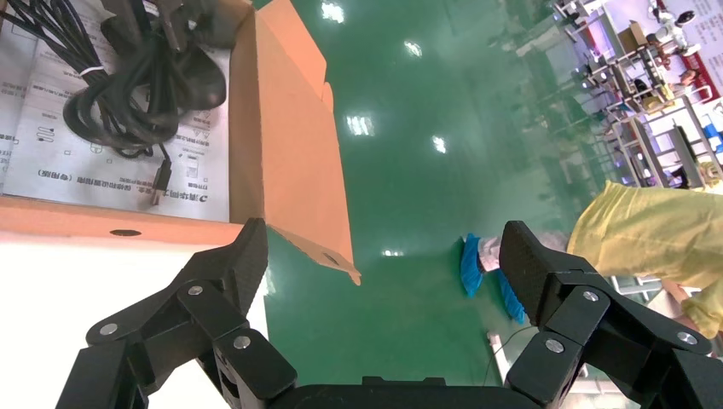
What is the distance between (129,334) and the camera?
8.4 cm

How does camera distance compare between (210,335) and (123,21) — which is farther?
(123,21)

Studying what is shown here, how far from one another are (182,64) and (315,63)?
6.97 inches

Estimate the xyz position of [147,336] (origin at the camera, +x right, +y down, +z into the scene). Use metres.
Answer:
(-0.051, 0.030, 0.087)

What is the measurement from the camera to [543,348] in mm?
80

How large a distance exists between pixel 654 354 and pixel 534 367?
37mm

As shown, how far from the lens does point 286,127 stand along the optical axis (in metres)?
0.355

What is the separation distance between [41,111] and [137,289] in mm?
139

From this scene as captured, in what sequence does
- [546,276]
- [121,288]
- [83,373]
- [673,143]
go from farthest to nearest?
[673,143], [121,288], [546,276], [83,373]

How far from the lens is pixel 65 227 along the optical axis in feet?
0.755

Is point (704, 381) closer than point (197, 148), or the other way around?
point (704, 381)

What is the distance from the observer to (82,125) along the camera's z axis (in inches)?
10.27

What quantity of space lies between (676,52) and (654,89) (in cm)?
55.7

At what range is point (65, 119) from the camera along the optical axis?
25.9cm

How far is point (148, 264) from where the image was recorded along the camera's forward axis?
0.270 meters

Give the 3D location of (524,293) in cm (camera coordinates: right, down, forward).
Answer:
(5.8, 3.1, 13.3)

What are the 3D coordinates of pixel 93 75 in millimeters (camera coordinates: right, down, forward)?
(-199, -98, 271)

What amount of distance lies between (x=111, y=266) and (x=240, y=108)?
165 mm

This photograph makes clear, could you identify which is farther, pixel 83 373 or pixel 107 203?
pixel 107 203

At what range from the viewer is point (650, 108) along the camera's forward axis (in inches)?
175.89

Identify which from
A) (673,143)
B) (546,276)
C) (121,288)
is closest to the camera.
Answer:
(546,276)

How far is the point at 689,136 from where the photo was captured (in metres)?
4.087

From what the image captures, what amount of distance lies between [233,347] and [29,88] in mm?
290
